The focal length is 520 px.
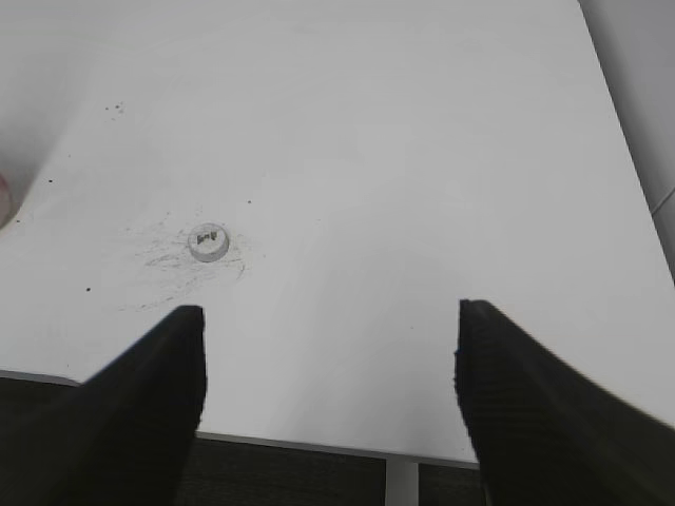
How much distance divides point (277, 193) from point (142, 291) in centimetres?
13.3

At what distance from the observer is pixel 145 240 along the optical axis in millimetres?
404

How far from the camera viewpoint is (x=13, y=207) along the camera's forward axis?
0.416 meters

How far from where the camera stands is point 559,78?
54.5 centimetres

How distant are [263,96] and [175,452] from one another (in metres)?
0.447

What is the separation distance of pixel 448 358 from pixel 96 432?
0.315 meters

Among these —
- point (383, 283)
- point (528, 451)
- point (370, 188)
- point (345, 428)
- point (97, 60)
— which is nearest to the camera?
point (528, 451)

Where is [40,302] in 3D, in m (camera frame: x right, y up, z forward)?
(-0.212, -0.049, 0.369)

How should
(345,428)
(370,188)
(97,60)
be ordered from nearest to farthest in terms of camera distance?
(345,428) → (370,188) → (97,60)

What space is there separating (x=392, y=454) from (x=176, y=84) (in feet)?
1.279

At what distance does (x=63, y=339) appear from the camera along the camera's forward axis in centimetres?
35.4

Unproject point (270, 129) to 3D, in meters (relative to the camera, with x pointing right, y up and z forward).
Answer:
(-0.065, 0.097, 0.482)

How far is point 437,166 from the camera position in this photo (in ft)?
1.526

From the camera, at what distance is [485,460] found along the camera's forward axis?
103 millimetres

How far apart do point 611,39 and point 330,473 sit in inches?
37.81

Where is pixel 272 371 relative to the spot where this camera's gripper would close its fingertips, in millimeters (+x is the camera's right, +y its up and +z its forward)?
(-44, -68, 228)

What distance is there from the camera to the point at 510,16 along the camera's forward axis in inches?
23.91

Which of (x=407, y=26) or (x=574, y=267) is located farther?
(x=407, y=26)

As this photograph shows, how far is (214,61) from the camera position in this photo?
53.3 cm

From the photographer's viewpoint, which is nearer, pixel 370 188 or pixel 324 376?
pixel 324 376

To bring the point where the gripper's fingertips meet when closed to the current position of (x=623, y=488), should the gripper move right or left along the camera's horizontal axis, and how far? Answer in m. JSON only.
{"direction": "right", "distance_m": 0.032}

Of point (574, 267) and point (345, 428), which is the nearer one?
point (345, 428)

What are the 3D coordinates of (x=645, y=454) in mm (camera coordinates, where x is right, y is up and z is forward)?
(38, -27, 64)

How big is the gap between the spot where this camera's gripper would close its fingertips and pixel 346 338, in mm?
249

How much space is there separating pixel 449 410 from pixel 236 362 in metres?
0.145

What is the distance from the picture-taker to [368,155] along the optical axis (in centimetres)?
46.9

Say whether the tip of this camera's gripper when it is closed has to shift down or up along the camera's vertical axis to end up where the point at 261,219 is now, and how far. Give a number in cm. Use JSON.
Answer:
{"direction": "up", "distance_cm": 3.6}
